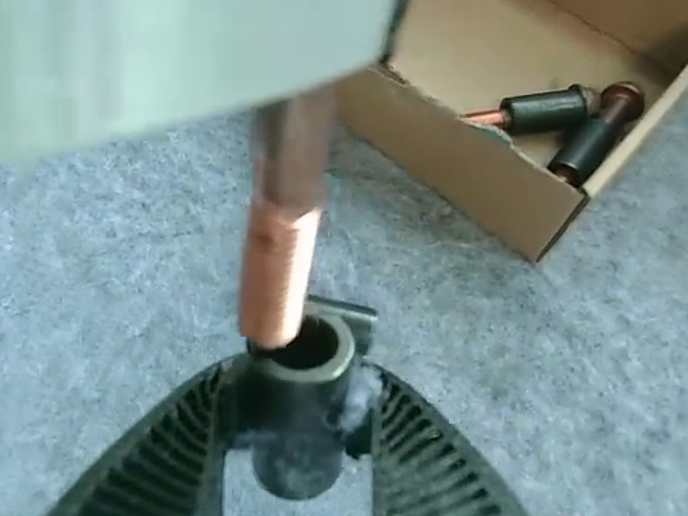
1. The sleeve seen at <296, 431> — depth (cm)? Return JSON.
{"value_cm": 10.8}
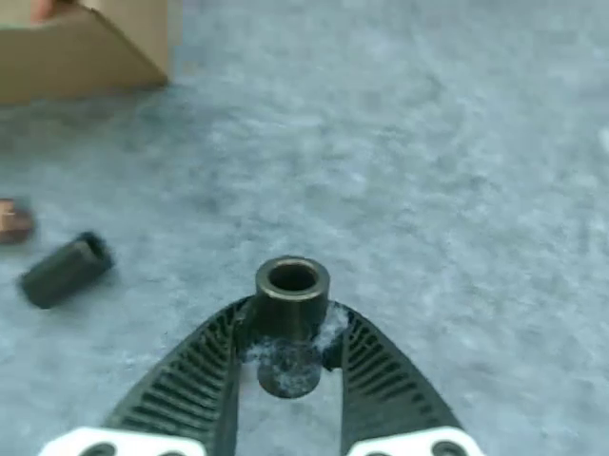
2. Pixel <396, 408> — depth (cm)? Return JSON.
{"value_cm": 8.6}
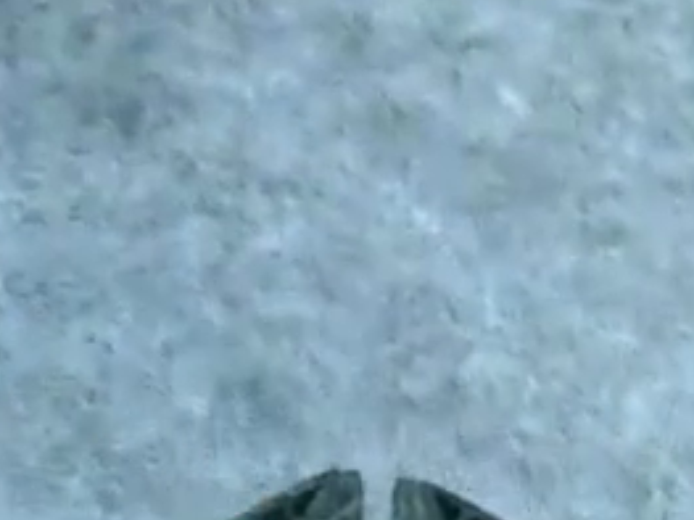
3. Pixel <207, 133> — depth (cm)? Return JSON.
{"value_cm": 19.3}
